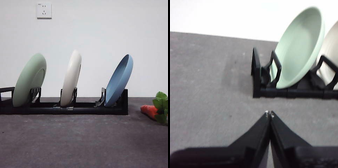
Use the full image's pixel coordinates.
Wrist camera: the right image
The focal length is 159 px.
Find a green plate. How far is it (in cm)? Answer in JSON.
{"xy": [300, 47], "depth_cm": 38.6}
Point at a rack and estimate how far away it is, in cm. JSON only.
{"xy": [295, 92], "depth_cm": 37.7}
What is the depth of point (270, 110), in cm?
33.3
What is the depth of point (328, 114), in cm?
34.9
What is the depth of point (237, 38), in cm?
72.2
